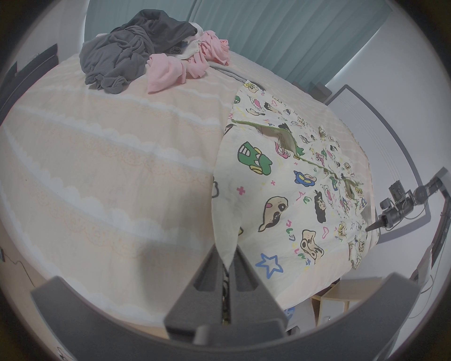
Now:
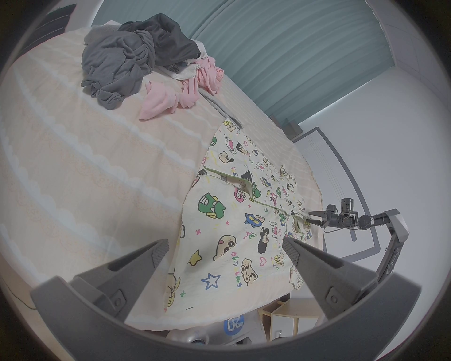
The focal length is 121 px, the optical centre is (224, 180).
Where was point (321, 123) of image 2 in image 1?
[349, 79]
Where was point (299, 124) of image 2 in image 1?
[326, 85]
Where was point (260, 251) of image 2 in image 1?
[320, 220]
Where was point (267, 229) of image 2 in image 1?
[320, 193]
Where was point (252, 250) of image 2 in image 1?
[311, 218]
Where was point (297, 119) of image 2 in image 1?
[322, 81]
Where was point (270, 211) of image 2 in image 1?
[320, 172]
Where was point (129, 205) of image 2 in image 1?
[141, 170]
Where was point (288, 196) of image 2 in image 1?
[334, 158]
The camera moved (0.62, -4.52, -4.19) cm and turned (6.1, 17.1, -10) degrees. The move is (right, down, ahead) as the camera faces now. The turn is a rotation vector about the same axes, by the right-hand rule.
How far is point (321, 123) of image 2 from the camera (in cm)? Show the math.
In image 1: (349, 79)
Lens distortion: too large to triangulate
Estimated depth ≈ 126.4 cm
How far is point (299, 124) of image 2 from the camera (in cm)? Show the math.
In image 1: (326, 85)
Lens distortion: too large to triangulate
Estimated depth ≈ 155.2 cm
